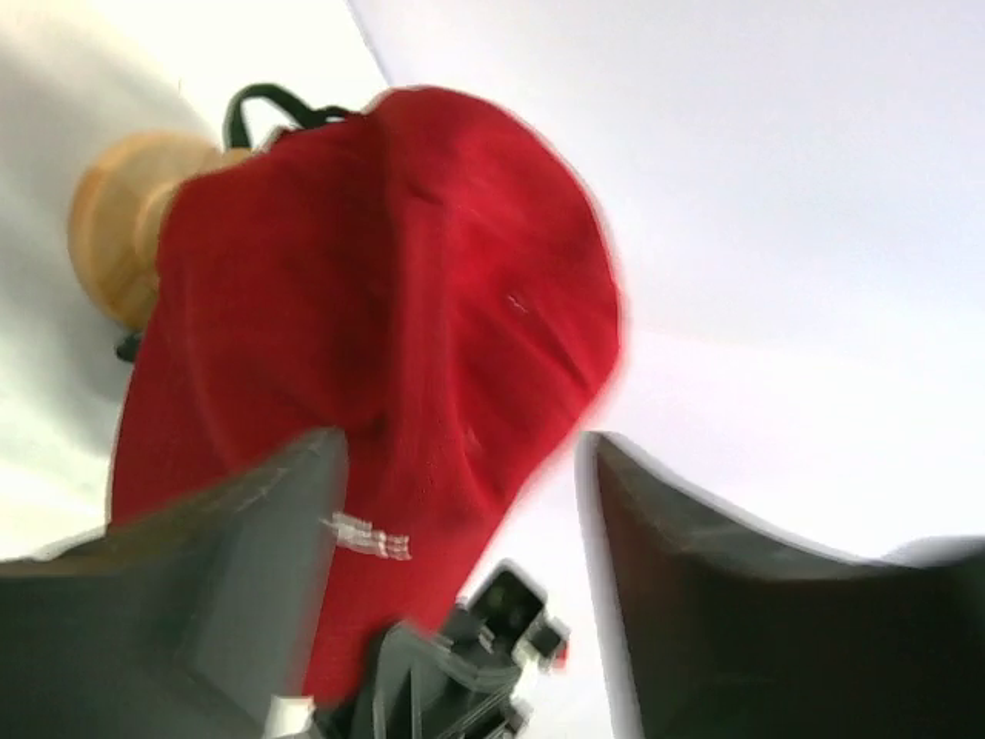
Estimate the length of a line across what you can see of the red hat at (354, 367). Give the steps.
Actual size ≈ 14.8 cm
Edges: (162, 236), (524, 483)
Size in the image = √((524 − 162)² + (483 − 236)²) = 438 px
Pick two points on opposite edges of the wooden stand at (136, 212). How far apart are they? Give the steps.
Actual size ≈ 14.0 cm
Edges: (87, 294), (184, 134)
Size in the image = √((184 − 87)² + (294 − 134)²) = 187 px
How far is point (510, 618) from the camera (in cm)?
37.0
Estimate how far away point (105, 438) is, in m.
0.457
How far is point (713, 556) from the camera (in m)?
0.072
